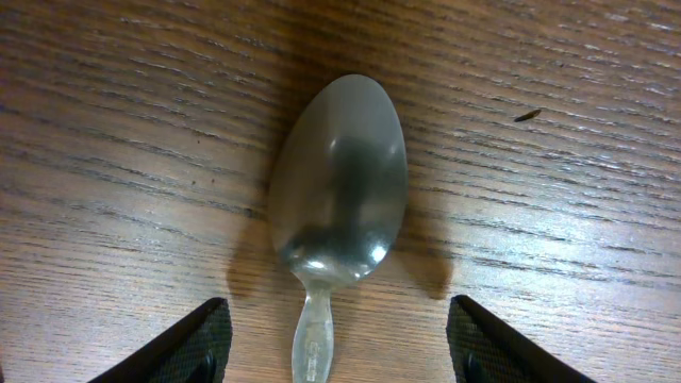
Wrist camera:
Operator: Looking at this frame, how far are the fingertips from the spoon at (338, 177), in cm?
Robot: My estimate: 4.5 cm.
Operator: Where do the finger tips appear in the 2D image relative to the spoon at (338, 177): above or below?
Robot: In the 2D image, the finger tips are below the spoon at (338, 177).
